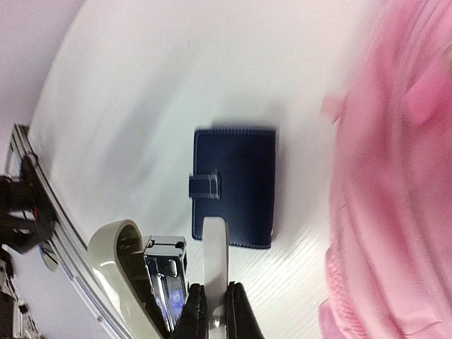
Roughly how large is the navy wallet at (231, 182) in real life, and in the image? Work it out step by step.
Physical size ≈ 10.3 cm
Edge pixels: (230, 244), (233, 128)
Size in pixels = sqrt((233 - 230)^2 + (244 - 128)^2) = 116 px
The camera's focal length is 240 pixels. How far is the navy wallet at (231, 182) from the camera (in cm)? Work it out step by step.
Depth = focal length * physical size / size in pixels = 240 * 10.3 / 116 = 21.3 cm
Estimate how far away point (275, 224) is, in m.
0.212
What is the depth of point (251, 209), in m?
0.203
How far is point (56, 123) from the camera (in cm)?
37.6
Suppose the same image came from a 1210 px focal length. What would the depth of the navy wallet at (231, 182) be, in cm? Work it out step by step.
Depth = focal length * physical size / size in pixels = 1210 * 10.3 / 116 = 107.4 cm
